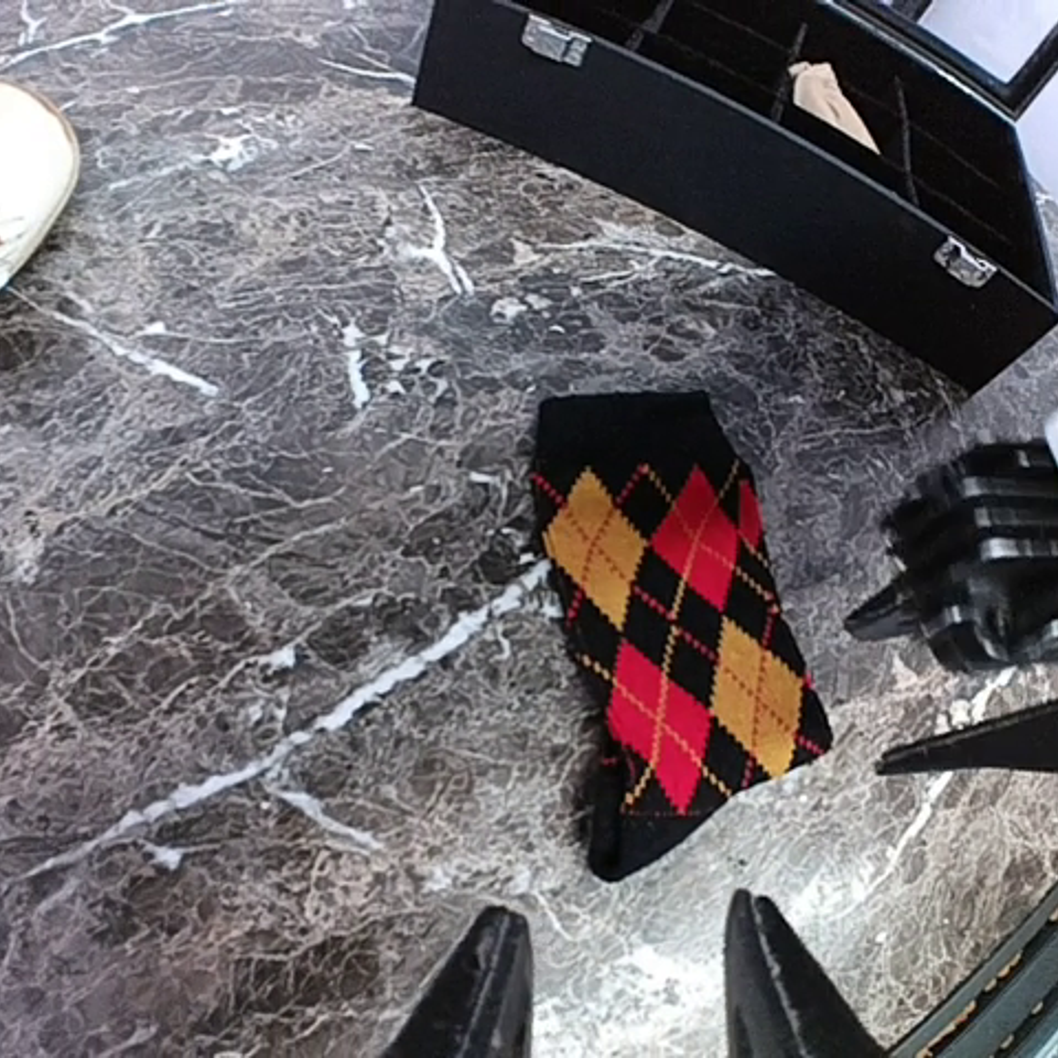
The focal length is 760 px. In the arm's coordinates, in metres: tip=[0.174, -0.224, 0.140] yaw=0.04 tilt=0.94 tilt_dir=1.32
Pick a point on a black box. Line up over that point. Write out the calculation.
Black box: at (741, 181)
Going straight down, the gripper lands at: (462, 905)
Offset right in the image ≈ 0.100 m
Offset up in the image ≈ 0.307 m
Image right, in the arm's axes = (cos(yaw), sin(yaw)) = (cos(0.04), sin(0.04)) = (0.999, 0.040)
Image up, in the arm's axes = (-sin(yaw), cos(yaw)) = (-0.040, 0.999)
Move = offset right × image right + offset up × image up = 0.100 × (0.999, 0.040) + 0.307 × (-0.040, 0.999) = (0.088, 0.311) m
Goal = tip + move = (0.174, -0.224) + (0.088, 0.311) = (0.262, 0.087) m
Length of the move = √(0.088² + 0.311²) = 0.323 m
Lined up before moving (within 0.02 m)? 0.323 ≥ 0.02, so no
